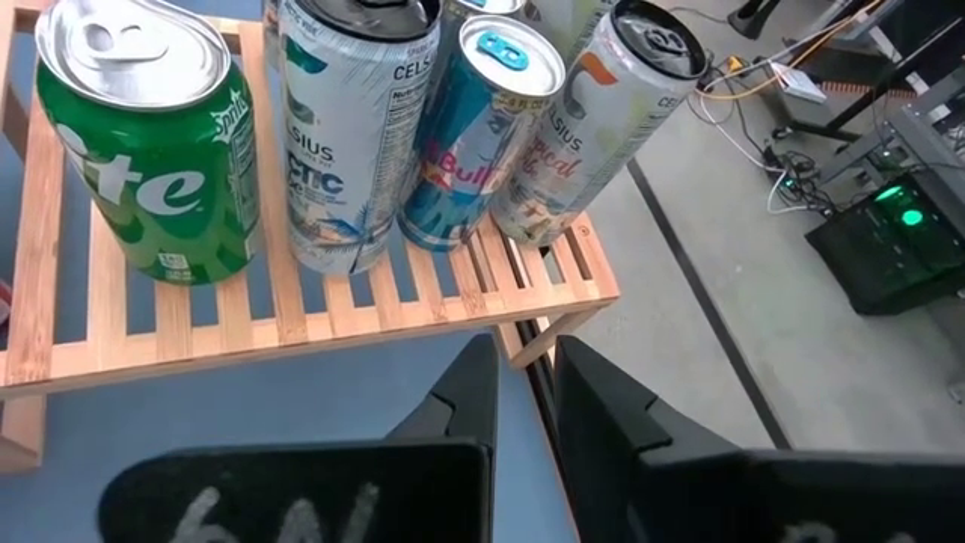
Input: Along the approach axis only, how far from the fingertips to the can located at (153, 119)?
A: 0.070 m
B: 0.123 m
Output: A
Input: vertical distance from gripper axis to the can located at (153, 119) (gripper frame)?
A: 0.048 m up
B: 0.048 m down
Output: A
Input: left or right of the gripper, the can located at (153, 119)?
A: right
B: left
Output: B
